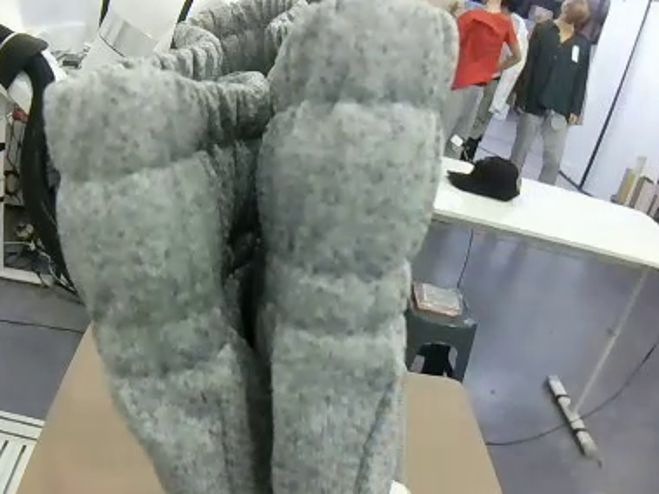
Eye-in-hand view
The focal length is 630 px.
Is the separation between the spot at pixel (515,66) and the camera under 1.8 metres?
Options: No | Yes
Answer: No
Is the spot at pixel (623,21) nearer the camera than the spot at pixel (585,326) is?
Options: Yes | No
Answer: No
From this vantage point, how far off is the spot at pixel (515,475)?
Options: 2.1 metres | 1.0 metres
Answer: 2.1 metres
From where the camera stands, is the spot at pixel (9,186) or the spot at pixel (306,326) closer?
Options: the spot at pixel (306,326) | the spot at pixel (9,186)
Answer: the spot at pixel (306,326)
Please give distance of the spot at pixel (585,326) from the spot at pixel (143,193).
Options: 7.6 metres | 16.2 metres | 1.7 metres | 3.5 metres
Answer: 3.5 metres
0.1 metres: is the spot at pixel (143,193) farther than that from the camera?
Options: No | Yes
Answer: No
